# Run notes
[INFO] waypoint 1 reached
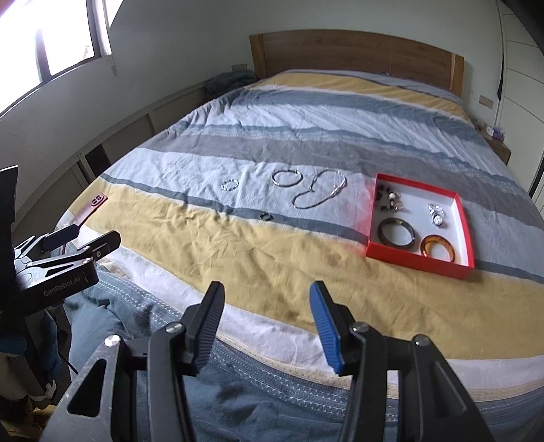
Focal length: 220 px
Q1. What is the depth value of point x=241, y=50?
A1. 1618 millimetres

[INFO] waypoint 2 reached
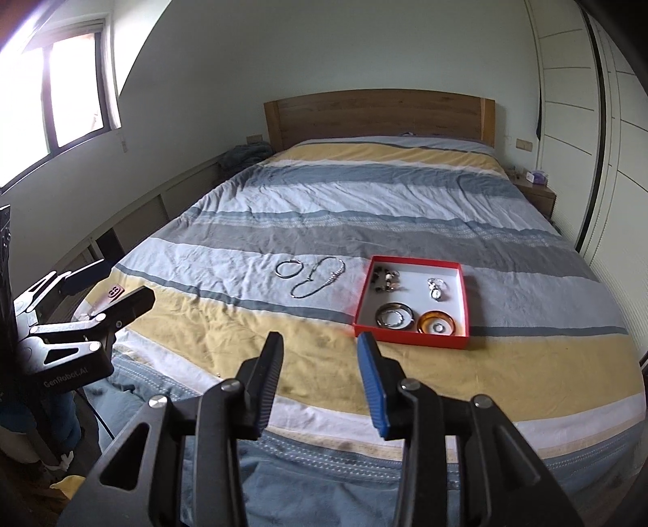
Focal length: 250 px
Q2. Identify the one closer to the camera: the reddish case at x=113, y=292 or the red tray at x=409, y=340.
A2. The red tray

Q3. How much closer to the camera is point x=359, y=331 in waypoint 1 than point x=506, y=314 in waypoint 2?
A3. 327 millimetres

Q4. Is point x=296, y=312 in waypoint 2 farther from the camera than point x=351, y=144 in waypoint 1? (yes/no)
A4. No

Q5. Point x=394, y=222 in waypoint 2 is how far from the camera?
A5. 745 millimetres

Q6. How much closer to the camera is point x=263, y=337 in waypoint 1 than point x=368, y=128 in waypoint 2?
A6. 1420 millimetres

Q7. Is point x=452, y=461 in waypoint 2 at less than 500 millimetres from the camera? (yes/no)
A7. Yes

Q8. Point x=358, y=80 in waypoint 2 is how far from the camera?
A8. 1489 millimetres

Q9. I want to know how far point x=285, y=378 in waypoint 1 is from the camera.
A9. 208 millimetres

